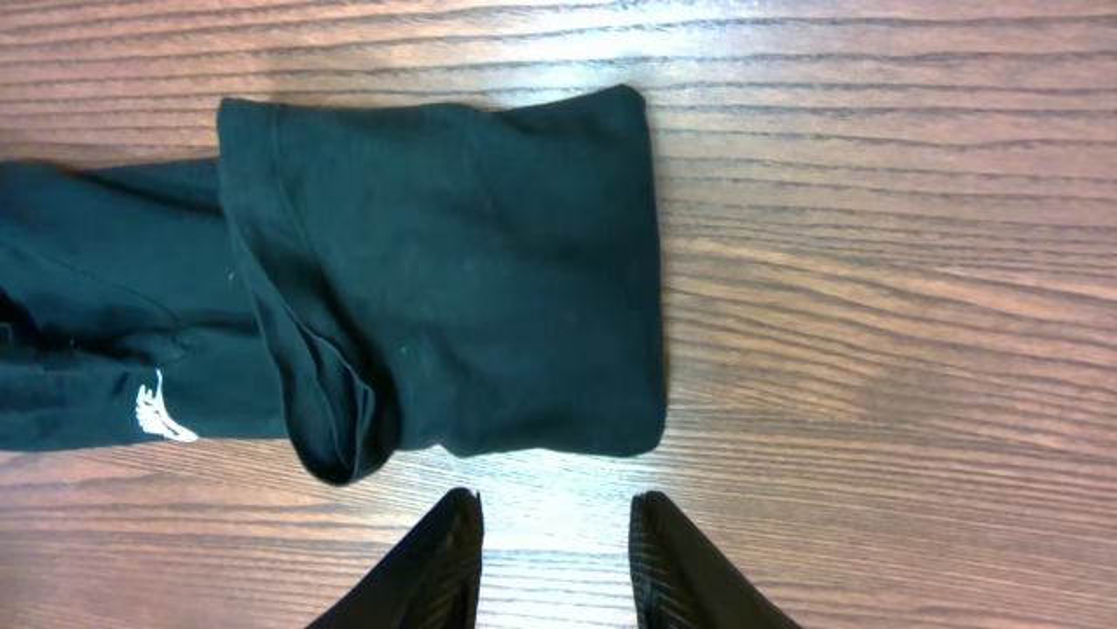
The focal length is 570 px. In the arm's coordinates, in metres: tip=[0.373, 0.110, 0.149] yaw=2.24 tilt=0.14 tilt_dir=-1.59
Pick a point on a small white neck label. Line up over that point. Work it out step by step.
Small white neck label: pixel (152, 416)
Going straight down, the gripper lands at: (593, 274)
Gap right in the picture ≈ -0.222 m
Gap up in the picture ≈ -0.083 m
Picture right, in the arm's axes = (cos(yaw), sin(yaw)) = (cos(2.24), sin(2.24)) = (-0.620, 0.784)
Picture up, in the arm's axes = (-sin(yaw), cos(yaw)) = (-0.784, -0.620)
Move = gap right * picture right + gap up * picture up = -0.222 * (-0.620, 0.784) + (-0.083) * (-0.784, -0.620) = (0.203, -0.123) m
New position = tip + move = (0.373, 0.110) + (0.203, -0.123) = (0.576, -0.013) m
Distance to move = sqrt(0.203^2 + (-0.123)^2) = 0.237 m
Lined up already (within 0.02 m)? 0.237 >= 0.02, so no
